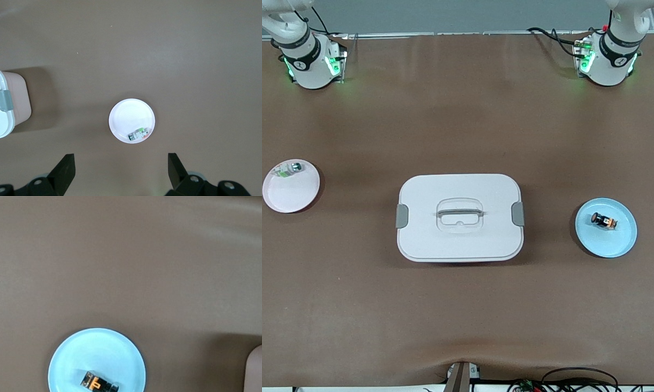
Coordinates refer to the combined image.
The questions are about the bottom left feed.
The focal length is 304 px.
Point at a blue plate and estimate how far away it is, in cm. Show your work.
Position in the image: (75, 360)
Edges: (47, 377), (145, 377)
Apparent size = 145 - 47 = 98 px
Real size ≈ 18.7 cm
Depth = focal length · real size / apparent size = 304 · 18.7 / 98 = 58.0 cm
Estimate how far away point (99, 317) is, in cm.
59.9
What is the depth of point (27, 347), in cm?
58.9
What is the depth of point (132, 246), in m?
0.607
